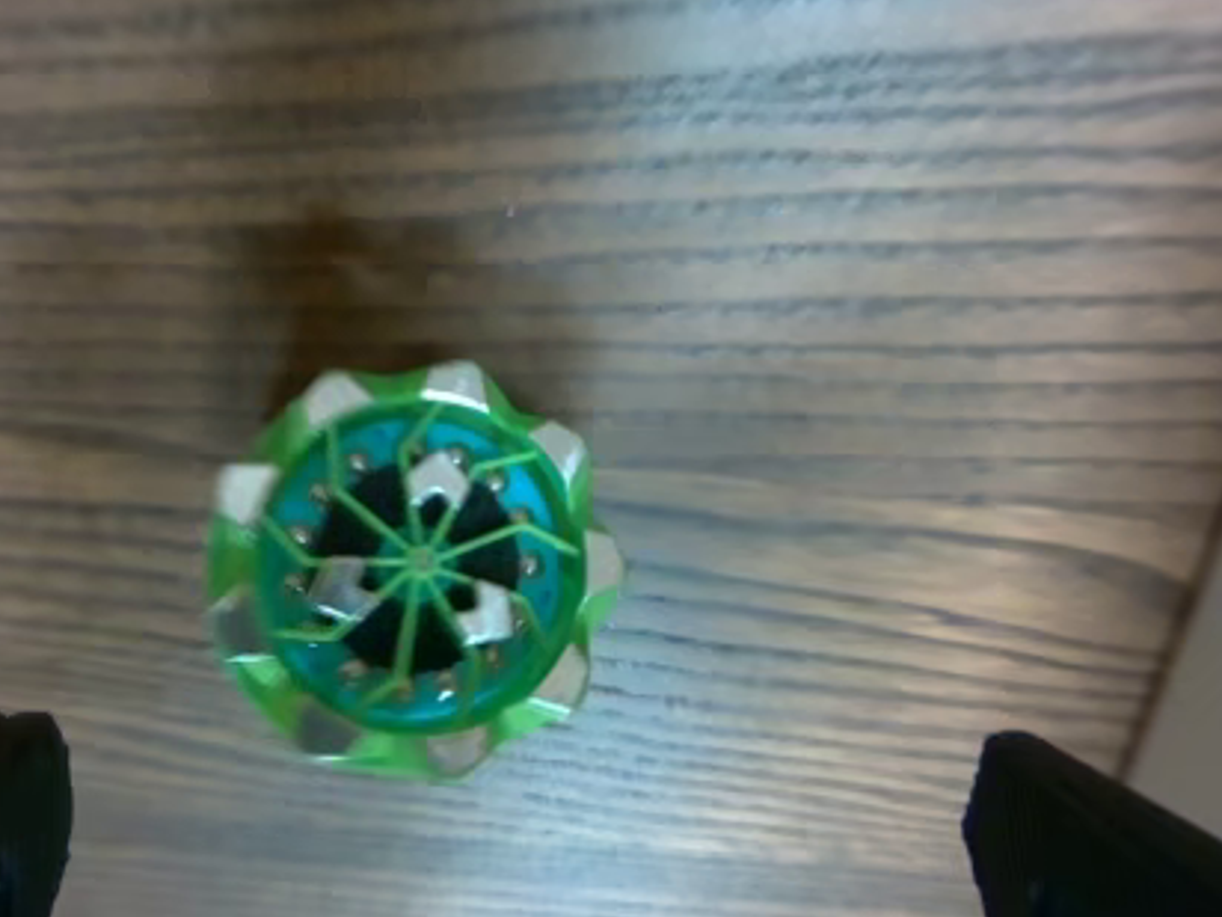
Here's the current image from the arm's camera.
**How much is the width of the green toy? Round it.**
About 5 cm.

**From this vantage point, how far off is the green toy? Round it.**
About 12 cm.

